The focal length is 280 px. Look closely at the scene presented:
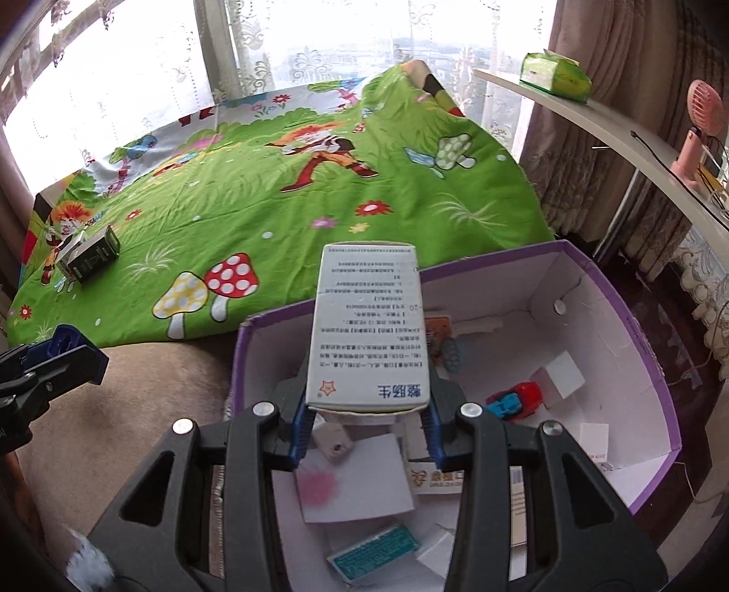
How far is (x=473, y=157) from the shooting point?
29.3cm

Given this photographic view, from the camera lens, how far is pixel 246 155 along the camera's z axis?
40.8 centimetres

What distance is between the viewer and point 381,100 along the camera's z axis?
426 millimetres

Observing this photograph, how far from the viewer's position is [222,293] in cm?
21.5

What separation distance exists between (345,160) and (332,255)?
28.6 cm

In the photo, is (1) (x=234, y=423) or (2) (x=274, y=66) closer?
(1) (x=234, y=423)

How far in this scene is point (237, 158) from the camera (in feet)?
1.337

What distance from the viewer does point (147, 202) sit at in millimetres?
353

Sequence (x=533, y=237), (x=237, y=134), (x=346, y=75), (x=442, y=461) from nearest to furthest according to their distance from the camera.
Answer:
(x=442, y=461) < (x=533, y=237) < (x=237, y=134) < (x=346, y=75)

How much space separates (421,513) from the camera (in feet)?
0.597

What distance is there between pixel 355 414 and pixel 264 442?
29 mm

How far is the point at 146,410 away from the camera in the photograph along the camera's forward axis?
0.122 meters

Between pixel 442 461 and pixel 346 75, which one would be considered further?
pixel 346 75

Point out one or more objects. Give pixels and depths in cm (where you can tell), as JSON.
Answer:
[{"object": "open purple box", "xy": [646, 364]}, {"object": "white medicine carton", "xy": [369, 328], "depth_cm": 9.4}, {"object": "curved white shelf", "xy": [614, 132]}, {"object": "green tissue pack", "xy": [553, 75], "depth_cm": 31.9}, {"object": "pink fan", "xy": [703, 114]}]

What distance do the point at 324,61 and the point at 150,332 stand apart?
69.5cm

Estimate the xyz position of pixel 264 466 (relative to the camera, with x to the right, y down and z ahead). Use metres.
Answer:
(-0.027, 0.047, 0.056)

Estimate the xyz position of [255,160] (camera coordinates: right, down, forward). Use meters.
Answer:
(-0.180, -0.194, 0.389)

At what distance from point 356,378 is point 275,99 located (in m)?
0.708
